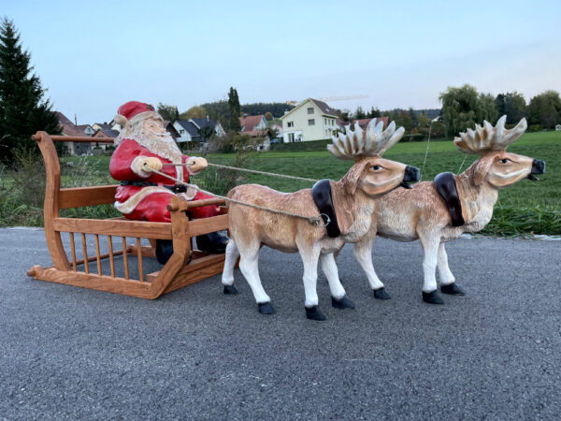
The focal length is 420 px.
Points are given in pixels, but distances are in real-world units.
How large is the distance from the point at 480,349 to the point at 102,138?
3.80 metres

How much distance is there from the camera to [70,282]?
3674 millimetres

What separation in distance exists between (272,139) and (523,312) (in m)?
52.9

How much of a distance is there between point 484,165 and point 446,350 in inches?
47.3

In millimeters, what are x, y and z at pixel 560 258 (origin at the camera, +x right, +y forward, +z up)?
(2641, 3943, -454)

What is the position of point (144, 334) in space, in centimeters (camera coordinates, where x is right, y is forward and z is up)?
(-85, 261, -77)

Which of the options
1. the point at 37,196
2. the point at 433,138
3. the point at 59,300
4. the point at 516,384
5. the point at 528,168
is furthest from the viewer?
the point at 433,138

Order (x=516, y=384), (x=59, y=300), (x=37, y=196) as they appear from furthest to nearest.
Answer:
(x=37, y=196)
(x=59, y=300)
(x=516, y=384)

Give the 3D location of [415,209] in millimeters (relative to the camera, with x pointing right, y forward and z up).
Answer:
(913, 2824, 9)

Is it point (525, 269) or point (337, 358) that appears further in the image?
point (525, 269)

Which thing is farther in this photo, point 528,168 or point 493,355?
point 528,168

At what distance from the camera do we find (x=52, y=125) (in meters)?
21.7

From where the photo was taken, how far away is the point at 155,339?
2.54m

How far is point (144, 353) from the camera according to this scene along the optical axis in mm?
2359

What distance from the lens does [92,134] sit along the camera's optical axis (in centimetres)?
6222

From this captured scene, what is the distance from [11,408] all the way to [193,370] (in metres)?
0.80

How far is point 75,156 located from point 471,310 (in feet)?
42.8

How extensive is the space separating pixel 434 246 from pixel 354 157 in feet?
2.75

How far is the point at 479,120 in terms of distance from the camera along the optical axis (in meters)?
35.1

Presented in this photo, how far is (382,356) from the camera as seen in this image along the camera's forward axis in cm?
219

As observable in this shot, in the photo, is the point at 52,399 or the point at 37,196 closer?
the point at 52,399

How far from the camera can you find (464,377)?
1.97 metres

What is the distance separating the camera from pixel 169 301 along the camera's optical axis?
319 centimetres
